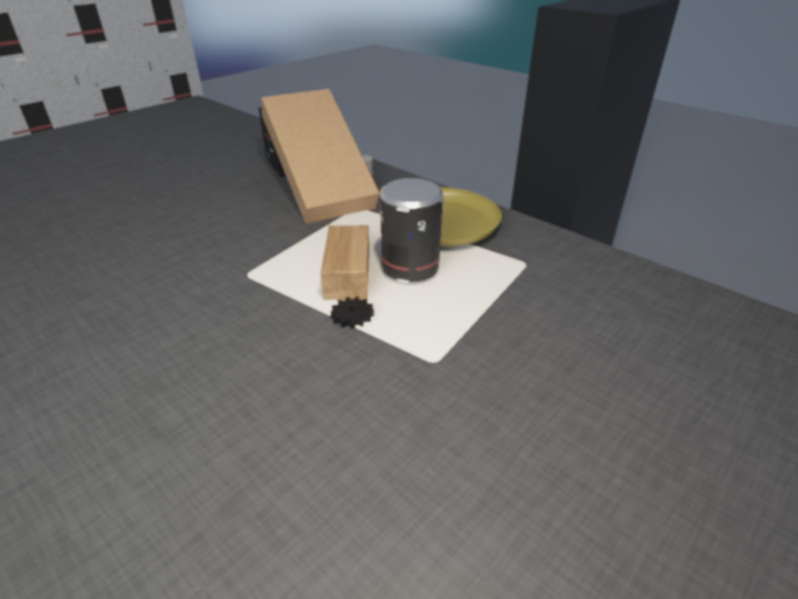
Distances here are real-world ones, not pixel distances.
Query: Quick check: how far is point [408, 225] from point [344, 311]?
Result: 12.1 centimetres.
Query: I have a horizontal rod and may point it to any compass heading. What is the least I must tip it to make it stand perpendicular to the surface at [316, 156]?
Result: 63°.
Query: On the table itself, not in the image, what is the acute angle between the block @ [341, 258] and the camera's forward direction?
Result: 1°.
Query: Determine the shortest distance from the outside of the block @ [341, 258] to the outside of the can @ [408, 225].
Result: 1.6 centimetres.
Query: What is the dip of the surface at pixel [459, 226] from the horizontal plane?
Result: 0°.
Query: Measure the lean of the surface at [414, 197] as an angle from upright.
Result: 88°.
